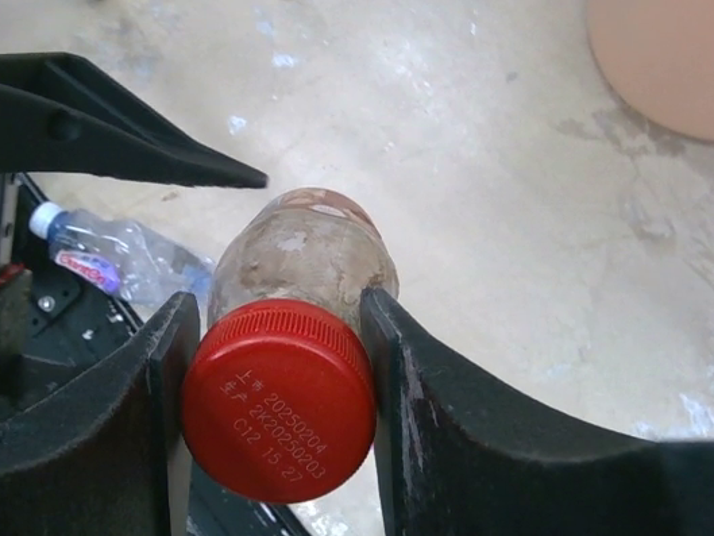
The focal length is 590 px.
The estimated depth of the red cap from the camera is five inches.
